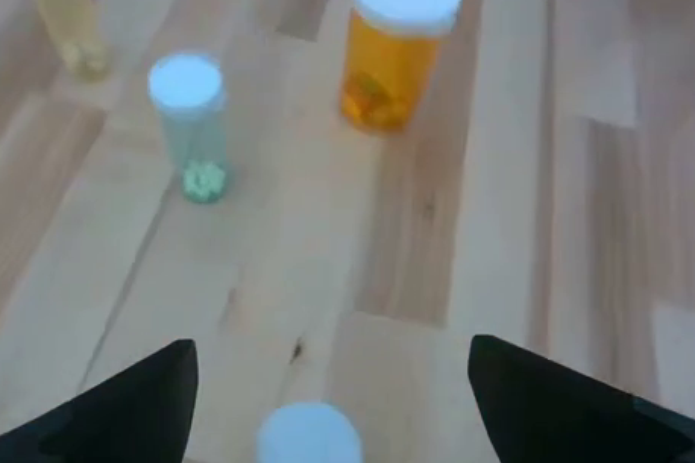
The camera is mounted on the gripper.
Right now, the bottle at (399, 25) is 5.8 in from the gripper tips.
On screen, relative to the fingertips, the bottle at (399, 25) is higher.
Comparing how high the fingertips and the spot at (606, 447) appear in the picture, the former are higher.
